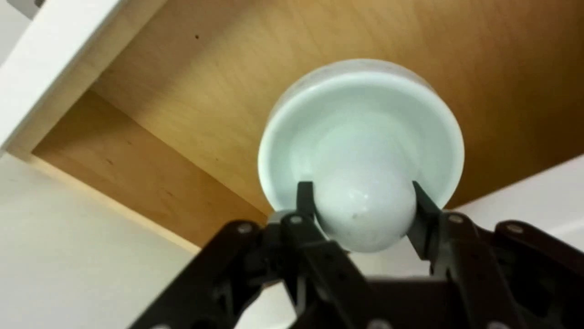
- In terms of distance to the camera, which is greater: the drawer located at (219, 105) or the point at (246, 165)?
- the point at (246, 165)
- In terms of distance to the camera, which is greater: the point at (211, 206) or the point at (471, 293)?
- the point at (211, 206)
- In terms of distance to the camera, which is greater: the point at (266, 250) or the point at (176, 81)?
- the point at (176, 81)
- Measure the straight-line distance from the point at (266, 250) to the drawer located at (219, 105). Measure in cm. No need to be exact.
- 22 centimeters
